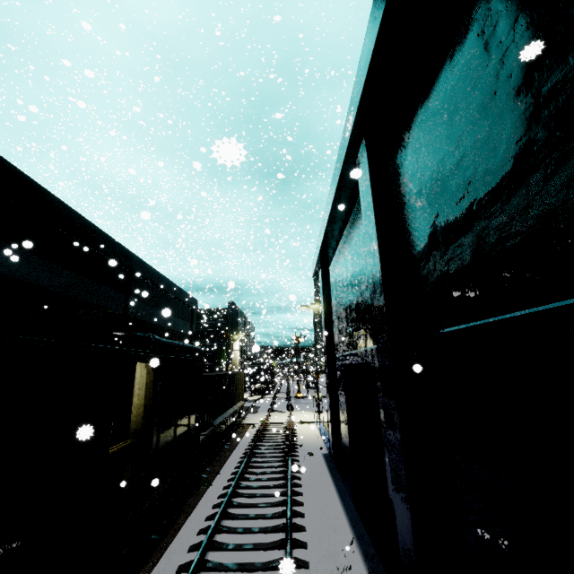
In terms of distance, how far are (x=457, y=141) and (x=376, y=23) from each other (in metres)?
2.75

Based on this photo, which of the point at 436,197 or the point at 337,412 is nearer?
the point at 436,197

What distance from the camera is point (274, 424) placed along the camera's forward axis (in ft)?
76.0

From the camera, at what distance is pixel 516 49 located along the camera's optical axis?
3100mm

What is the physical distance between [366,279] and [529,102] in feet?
20.9

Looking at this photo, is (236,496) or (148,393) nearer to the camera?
(236,496)

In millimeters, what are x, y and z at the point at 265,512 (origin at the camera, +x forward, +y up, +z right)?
(9148, -7190, -700)

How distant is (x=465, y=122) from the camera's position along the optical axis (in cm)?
398

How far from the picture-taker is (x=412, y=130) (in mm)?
5625

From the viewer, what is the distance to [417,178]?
17.9 ft

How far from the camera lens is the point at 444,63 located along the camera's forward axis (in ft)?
14.6

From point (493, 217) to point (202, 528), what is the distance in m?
10.3

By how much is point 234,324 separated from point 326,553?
44.9 metres

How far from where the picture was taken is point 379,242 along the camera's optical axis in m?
6.34

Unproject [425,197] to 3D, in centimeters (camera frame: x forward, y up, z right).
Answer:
(517, 161, 250)

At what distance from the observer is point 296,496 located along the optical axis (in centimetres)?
1016

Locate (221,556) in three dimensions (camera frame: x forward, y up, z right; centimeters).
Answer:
(704, -661, -159)

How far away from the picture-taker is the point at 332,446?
1427 centimetres

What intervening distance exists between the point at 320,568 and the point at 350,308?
25.2 ft

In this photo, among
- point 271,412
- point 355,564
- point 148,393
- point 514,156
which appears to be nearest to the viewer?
point 514,156

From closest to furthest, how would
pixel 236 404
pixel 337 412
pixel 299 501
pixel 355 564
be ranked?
pixel 355 564 < pixel 299 501 < pixel 337 412 < pixel 236 404

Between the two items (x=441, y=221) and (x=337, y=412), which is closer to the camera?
(x=441, y=221)

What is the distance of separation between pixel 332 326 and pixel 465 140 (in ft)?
41.2
